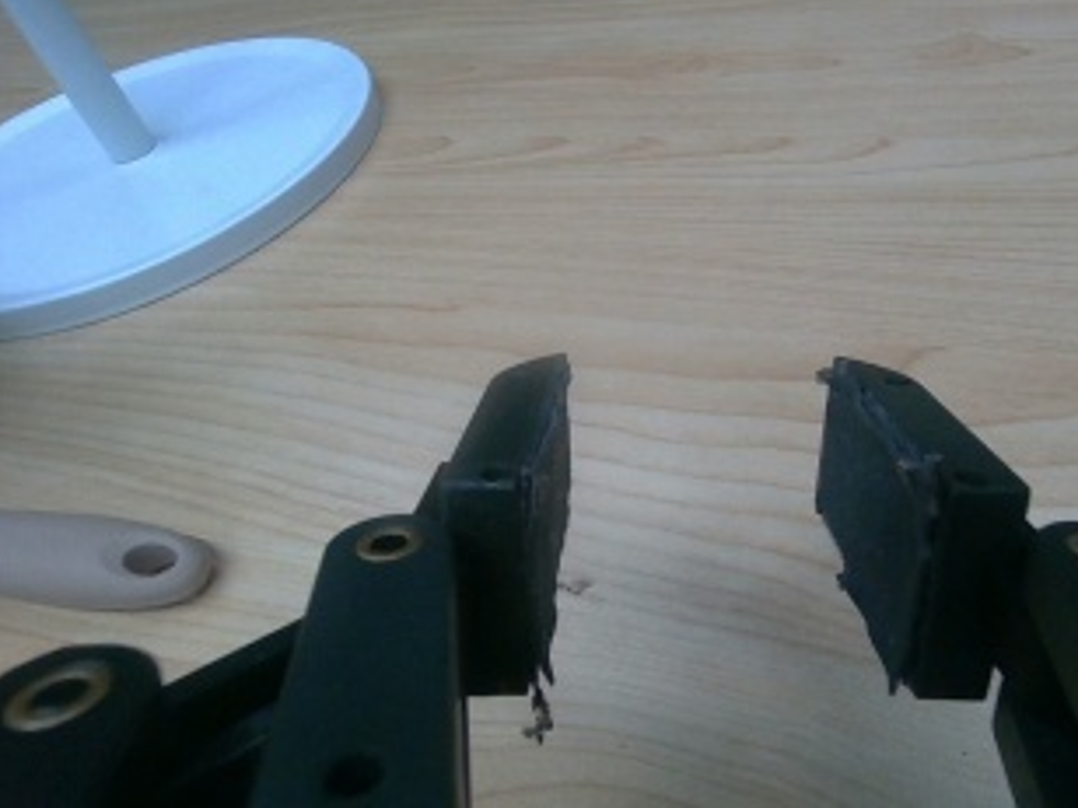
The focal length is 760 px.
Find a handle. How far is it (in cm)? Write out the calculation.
Location: (75, 561)
Edges: (43, 602), (48, 514)
Size in pixels = √((48 − 43)² + (602 − 514)²) = 88 px
Physical size ≈ 2.0 cm
Distance = focal length × physical size ÷ size in pixels = 760 × 2.0 ÷ 88 = 17.3 cm
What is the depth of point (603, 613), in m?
0.158
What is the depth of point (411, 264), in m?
0.254
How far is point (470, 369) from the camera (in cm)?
21.4
